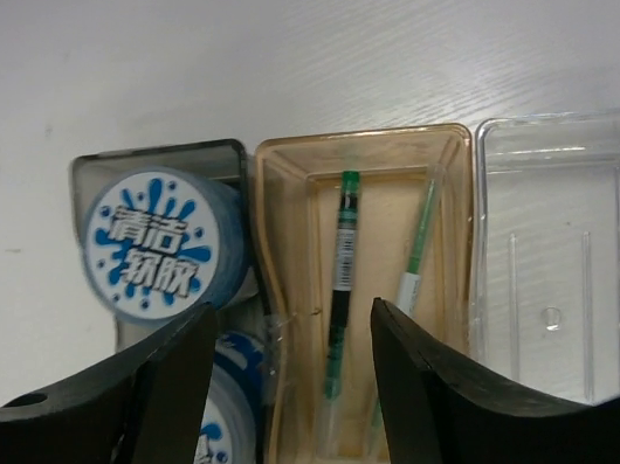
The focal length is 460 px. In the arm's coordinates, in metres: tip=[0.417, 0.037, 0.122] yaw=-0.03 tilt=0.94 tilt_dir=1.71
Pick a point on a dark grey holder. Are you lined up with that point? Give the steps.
Dark grey holder: pixel (160, 153)
Going straight down, the gripper lands at: (338, 298)
Gap right in the picture ≈ -0.059 m
Gap up in the picture ≈ 0.061 m
Picture right, in the arm's axes = (cos(yaw), sin(yaw)) = (cos(-0.03), sin(-0.03)) = (1.000, -0.030)
Picture up, in the arm's axes = (-sin(yaw), cos(yaw)) = (0.030, 1.000)
Move = gap right * picture right + gap up * picture up = -0.059 * (1.000, -0.030) + 0.061 * (0.030, 1.000) = (-0.057, 0.063) m
Goal = tip + move = (0.417, 0.037) + (-0.057, 0.063) = (0.360, 0.100) m
Length of the move = sqrt((-0.057)^2 + 0.063^2) = 0.085 m
Lined up (within 0.02 m)? 0.085 >= 0.02, so no
